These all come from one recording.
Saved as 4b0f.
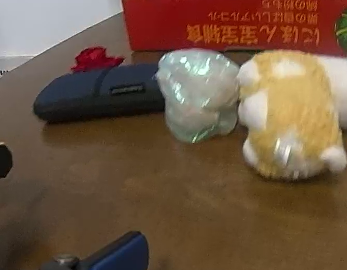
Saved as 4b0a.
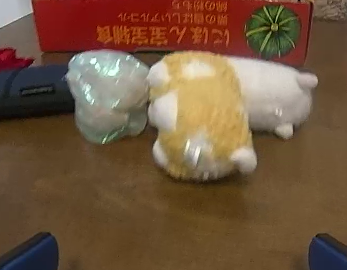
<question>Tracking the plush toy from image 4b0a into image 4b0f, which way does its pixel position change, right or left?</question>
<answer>Right</answer>
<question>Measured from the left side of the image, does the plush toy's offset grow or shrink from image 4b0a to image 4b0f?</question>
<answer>Grow</answer>
